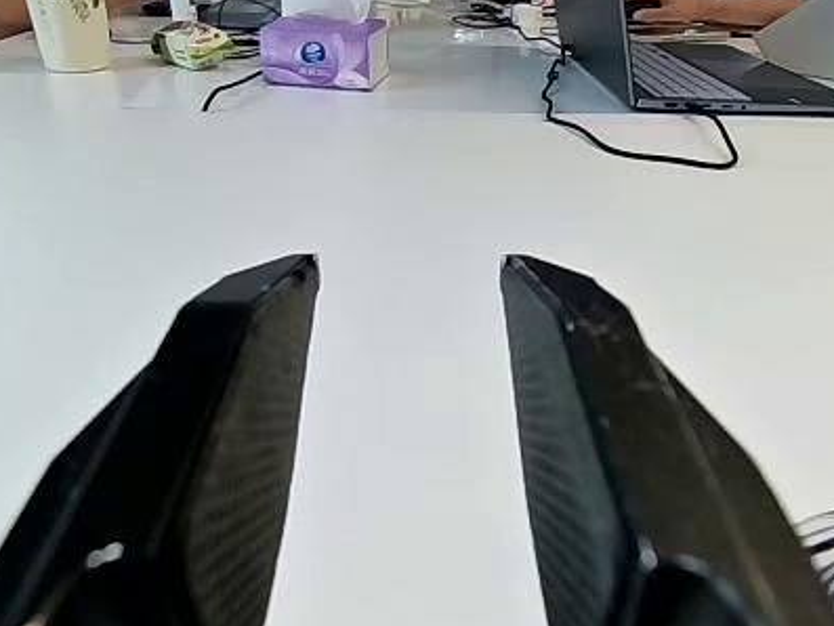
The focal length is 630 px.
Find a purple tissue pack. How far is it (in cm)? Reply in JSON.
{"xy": [309, 51], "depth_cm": 67.3}
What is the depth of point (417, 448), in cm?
22.9
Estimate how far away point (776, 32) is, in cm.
87.0
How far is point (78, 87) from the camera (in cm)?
65.7
